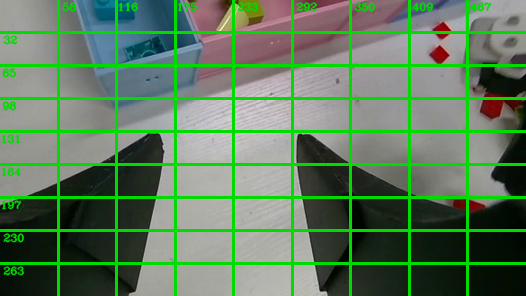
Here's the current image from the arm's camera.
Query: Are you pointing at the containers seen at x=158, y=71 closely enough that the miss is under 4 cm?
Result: No.
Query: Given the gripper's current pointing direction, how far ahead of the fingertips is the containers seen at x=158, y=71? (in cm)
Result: 10.0
